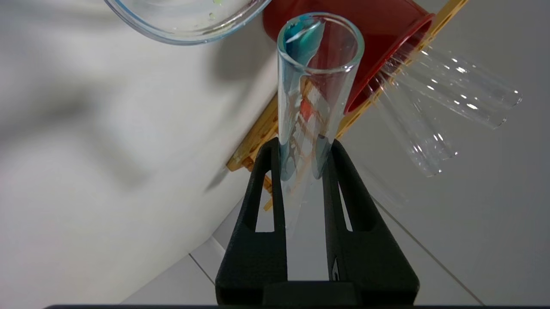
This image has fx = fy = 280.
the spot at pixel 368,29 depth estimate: 15.5 centimeters
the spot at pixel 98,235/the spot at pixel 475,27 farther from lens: the spot at pixel 475,27
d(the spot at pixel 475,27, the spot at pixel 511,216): 29.2 centimeters
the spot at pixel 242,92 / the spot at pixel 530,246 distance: 49.8 centimeters
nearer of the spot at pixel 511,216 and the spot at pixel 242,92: the spot at pixel 242,92
